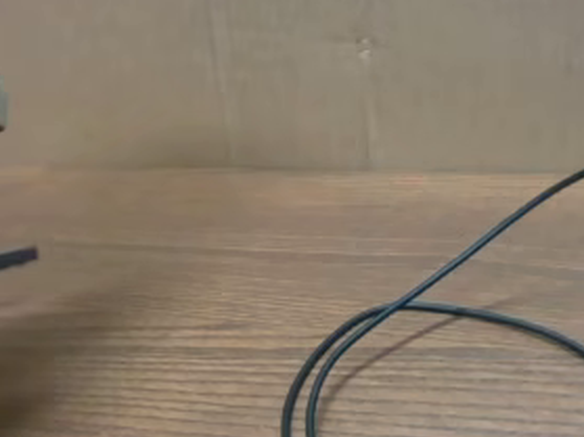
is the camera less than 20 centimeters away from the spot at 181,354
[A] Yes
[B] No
[B]
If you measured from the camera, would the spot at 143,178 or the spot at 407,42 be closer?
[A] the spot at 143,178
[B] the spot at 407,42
[B]
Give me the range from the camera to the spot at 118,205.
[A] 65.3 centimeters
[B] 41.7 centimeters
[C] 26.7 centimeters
[A]
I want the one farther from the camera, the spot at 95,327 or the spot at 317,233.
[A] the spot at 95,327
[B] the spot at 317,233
[B]
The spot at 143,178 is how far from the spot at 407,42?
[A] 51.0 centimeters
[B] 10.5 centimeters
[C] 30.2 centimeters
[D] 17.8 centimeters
[C]
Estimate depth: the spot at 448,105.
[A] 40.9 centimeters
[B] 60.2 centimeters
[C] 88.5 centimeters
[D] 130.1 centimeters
[B]
